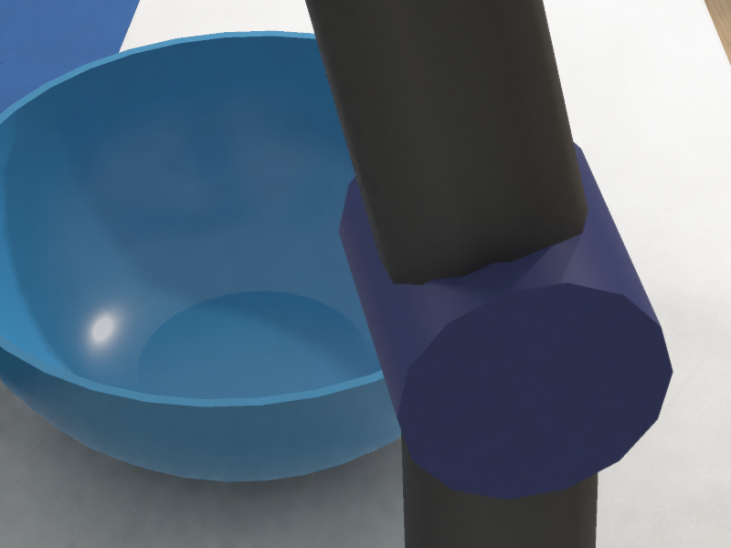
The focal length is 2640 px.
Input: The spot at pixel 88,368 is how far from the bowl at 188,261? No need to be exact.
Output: 6 cm
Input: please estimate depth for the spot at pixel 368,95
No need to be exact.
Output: 48 cm
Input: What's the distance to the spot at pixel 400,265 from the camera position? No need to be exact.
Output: 51 cm
